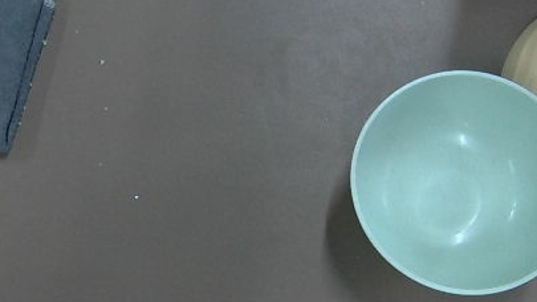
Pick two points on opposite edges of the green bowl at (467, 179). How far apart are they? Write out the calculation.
Physical size: about 13.4 cm
Edge pixels: (466, 72), (466, 294)
Size in pixels = 294 - 72 = 222 px
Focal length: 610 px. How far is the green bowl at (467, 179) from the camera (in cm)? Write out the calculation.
Depth = focal length * physical size / size in pixels = 610 * 13.4 / 222 = 36.8 cm
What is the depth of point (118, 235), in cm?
42.0
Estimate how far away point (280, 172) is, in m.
0.422
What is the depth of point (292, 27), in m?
0.438
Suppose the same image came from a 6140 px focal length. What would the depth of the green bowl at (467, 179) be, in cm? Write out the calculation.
Depth = focal length * physical size / size in pixels = 6140 * 13.4 / 222 = 370.6 cm
